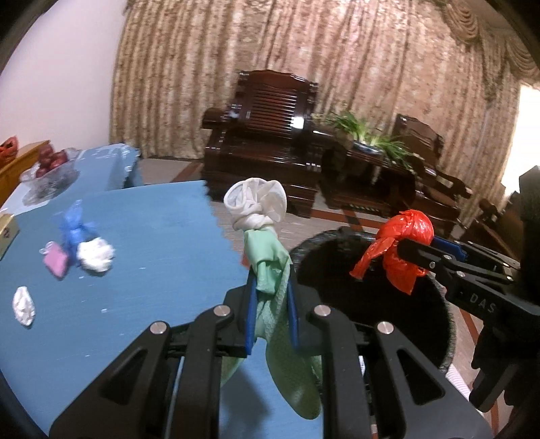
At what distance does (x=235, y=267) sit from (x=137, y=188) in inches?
12.87

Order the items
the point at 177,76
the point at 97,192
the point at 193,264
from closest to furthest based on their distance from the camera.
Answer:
the point at 193,264
the point at 97,192
the point at 177,76

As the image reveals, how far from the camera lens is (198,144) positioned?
78.89 inches

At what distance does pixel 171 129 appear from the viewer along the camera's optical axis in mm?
1868

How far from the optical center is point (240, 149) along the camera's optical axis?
1377 mm

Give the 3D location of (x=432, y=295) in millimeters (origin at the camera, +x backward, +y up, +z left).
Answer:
(-301, -148, -321)

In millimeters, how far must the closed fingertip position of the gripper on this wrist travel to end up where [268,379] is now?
149

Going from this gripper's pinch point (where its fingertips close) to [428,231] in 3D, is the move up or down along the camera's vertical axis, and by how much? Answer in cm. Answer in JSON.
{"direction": "up", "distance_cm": 2.6}

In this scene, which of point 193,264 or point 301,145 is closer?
point 193,264

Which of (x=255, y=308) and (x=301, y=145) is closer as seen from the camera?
(x=255, y=308)

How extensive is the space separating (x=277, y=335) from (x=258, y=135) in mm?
1771

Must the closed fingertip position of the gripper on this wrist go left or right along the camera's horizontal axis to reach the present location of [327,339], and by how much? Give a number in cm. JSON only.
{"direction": "right", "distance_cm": 1.9}

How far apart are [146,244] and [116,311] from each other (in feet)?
0.455

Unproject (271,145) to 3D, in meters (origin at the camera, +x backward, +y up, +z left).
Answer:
(-1.604, 0.614, -0.002)

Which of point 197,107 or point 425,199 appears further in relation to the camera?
point 197,107

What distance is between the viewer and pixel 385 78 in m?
1.485

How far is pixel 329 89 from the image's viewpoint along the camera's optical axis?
1.620 meters

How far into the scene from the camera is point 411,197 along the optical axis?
1.439 m

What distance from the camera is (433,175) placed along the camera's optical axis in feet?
4.225

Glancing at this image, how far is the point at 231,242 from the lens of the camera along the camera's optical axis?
367 millimetres

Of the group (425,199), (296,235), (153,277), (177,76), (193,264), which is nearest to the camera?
(153,277)

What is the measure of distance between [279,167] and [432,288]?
112.4cm

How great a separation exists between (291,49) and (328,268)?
77.54 inches

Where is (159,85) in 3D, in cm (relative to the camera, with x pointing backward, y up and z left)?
(-157.9, 140.9, 116.4)

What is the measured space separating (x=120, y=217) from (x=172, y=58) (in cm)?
208.7

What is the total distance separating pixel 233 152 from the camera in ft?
4.139

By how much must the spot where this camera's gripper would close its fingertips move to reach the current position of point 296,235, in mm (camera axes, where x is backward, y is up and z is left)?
(-1122, -51, -151)
